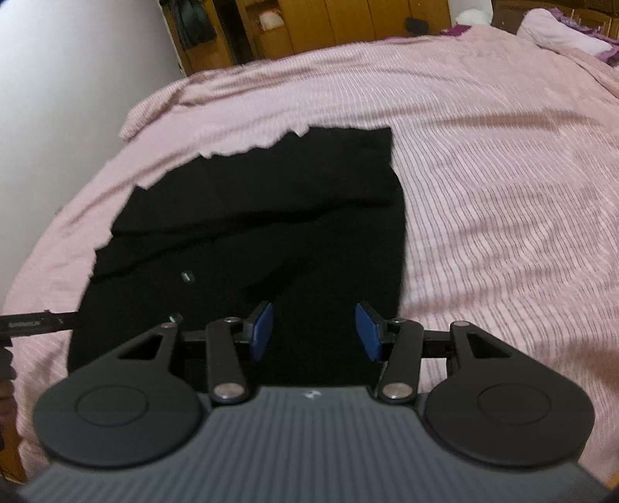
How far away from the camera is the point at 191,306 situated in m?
0.26

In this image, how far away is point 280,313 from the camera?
23.1 cm

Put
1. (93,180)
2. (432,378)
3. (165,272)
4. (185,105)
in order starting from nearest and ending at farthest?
(432,378) < (165,272) < (93,180) < (185,105)

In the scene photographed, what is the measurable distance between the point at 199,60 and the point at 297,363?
136.67 inches

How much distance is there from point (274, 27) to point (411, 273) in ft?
9.76

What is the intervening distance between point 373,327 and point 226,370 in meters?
0.06

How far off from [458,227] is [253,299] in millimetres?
202

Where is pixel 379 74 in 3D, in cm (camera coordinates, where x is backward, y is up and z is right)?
(-71.8, 48.5, 18.9)

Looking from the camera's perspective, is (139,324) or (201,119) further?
(201,119)

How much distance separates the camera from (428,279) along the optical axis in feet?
0.74

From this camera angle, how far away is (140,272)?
1.030 feet

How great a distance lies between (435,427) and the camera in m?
0.04

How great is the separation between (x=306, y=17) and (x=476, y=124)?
8.447ft

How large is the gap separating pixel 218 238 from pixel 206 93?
3.094 ft

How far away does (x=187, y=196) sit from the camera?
0.42 m

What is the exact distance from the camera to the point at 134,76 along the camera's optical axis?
6.615ft

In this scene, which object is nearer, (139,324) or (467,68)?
(139,324)

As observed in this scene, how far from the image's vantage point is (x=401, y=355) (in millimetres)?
72

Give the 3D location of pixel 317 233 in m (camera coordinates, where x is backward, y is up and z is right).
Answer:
(-0.284, 0.009, 0.004)

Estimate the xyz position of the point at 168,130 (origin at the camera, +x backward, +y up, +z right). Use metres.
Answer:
(-0.832, 0.373, -0.490)

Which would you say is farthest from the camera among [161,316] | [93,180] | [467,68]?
[93,180]

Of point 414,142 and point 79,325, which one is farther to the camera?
point 414,142

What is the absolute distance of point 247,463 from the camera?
3.7 cm
